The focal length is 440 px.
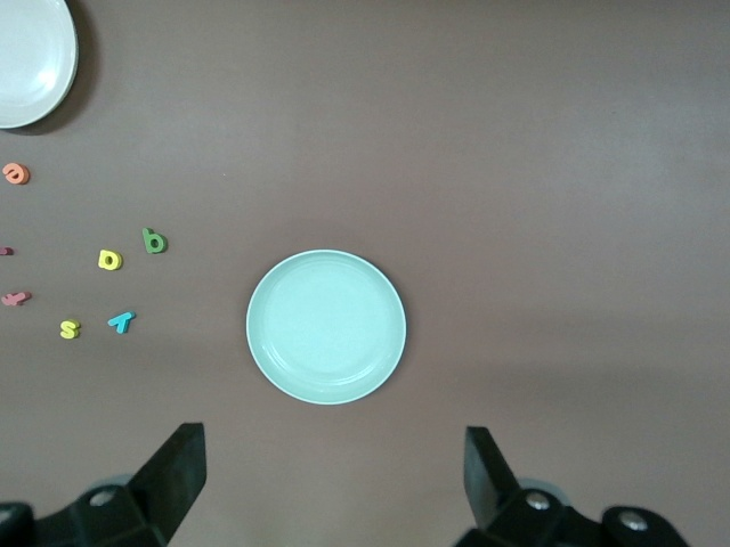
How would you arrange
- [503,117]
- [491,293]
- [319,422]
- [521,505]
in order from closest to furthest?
[521,505]
[503,117]
[491,293]
[319,422]

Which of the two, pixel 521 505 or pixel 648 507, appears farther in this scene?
pixel 648 507

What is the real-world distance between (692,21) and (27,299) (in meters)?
0.888

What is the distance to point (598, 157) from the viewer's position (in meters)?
0.522

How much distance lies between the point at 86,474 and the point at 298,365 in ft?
1.173

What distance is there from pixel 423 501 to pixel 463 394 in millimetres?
166

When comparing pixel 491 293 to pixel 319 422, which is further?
pixel 319 422

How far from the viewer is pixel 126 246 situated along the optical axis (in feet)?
1.867

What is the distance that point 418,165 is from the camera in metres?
0.534

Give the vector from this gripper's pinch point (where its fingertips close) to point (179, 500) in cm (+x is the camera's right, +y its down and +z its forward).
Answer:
(-4.5, 0.7, -3.5)

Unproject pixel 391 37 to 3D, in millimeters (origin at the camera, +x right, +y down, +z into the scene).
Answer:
(28, -279, 512)

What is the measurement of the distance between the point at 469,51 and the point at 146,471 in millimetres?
533

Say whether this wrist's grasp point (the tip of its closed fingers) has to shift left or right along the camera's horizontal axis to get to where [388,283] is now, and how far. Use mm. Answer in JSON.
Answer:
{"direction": "right", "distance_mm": 36}

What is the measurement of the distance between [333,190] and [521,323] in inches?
11.39

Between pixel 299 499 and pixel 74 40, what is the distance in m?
0.646

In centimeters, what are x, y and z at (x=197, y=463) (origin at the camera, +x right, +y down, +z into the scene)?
(-5.6, 6.2, 14.5)

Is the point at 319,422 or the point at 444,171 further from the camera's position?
the point at 319,422

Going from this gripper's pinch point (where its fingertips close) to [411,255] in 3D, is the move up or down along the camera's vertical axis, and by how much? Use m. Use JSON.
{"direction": "up", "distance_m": 0.084}

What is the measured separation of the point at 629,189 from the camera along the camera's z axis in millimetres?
526

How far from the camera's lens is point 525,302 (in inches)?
21.82

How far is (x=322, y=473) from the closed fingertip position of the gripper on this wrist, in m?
0.494

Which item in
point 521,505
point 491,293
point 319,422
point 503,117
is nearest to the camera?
point 521,505

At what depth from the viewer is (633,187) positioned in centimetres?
52.6

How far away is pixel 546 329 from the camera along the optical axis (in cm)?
55.8

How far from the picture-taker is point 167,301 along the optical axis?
0.578 m

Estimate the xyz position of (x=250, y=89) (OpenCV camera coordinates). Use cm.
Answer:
(-14.2, -22.4, 53.0)

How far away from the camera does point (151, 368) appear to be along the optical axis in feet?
1.951
